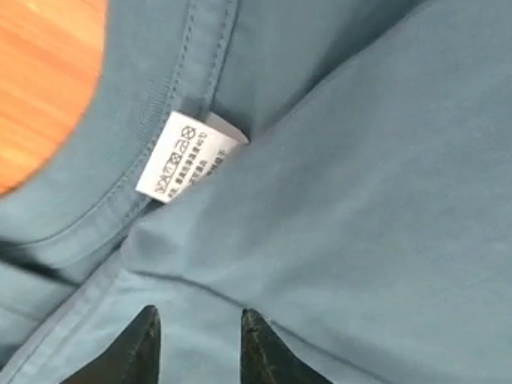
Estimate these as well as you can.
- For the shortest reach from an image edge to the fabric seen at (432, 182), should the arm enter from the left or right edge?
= right
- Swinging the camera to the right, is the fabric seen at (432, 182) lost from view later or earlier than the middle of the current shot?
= later
